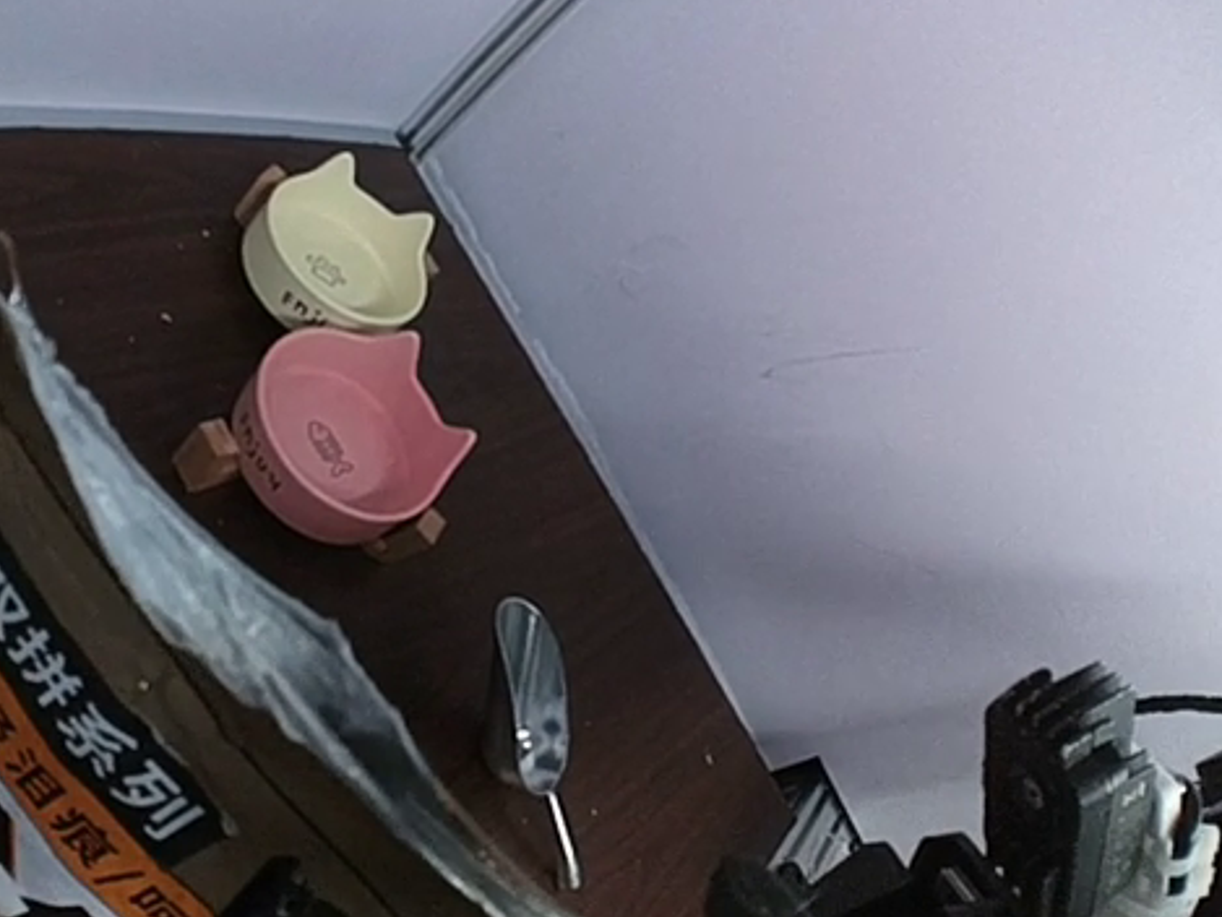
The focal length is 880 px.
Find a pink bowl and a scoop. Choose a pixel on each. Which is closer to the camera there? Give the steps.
Pink bowl: at (347, 446), depth ~ 52.1 cm
Scoop: at (527, 728), depth ~ 46.7 cm
Depths: 46.7 < 52.1
Closer: scoop
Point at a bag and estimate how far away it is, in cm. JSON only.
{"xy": [95, 722], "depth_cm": 10.3}
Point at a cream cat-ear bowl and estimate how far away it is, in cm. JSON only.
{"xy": [332, 259], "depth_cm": 59.4}
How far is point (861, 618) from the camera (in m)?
0.69
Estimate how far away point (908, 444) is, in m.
0.64
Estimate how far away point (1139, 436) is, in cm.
53.6
